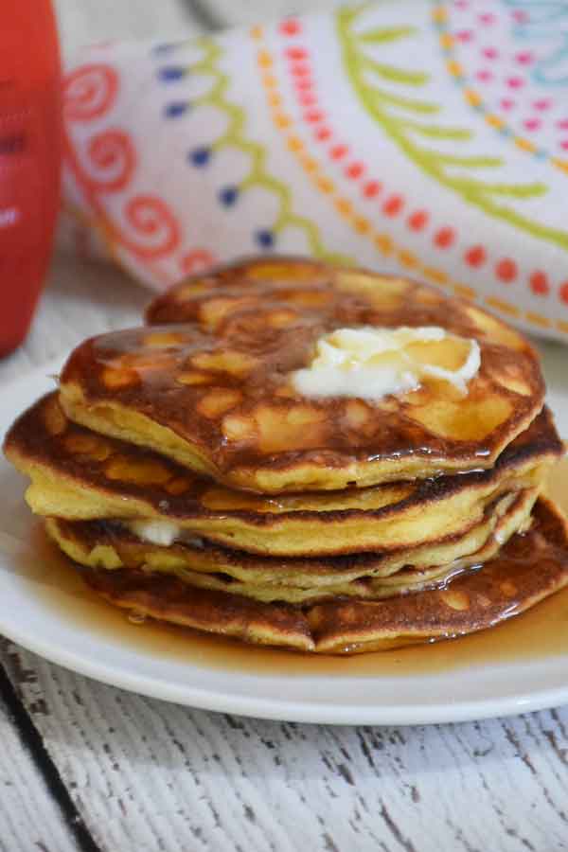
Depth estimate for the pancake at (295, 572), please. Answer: 40.3 centimeters, roughly.
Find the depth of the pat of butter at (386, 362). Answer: I'd estimate 42.3 centimeters.
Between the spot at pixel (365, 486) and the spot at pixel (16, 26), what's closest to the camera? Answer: It looks like the spot at pixel (365, 486) is nearer.
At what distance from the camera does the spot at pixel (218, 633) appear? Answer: Approximately 40.1 centimeters.
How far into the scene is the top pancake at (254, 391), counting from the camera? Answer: 41.5 centimeters from the camera.
